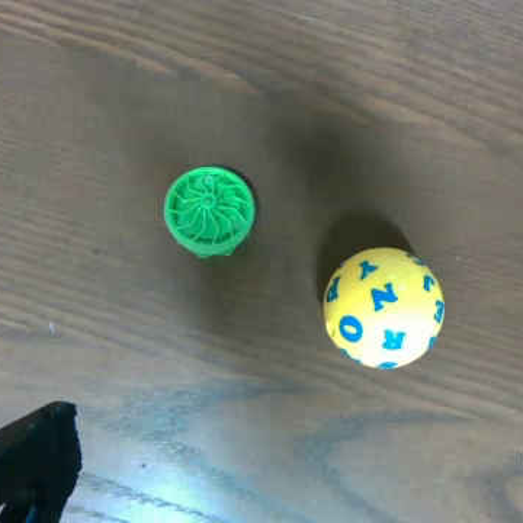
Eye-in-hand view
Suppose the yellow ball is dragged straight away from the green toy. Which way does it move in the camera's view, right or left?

right

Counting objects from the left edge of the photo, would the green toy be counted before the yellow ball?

yes

